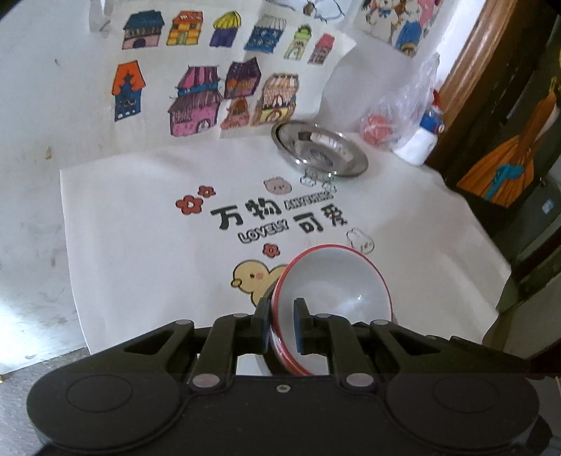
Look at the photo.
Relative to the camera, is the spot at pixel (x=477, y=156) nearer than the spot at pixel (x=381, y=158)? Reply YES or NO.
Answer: NO.
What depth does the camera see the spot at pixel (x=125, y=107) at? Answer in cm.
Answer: 25.9 centimeters or so.
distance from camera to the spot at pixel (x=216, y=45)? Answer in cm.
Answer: 26.2 centimeters or so.
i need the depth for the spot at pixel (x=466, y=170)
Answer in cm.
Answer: About 78.9 centimeters from the camera.
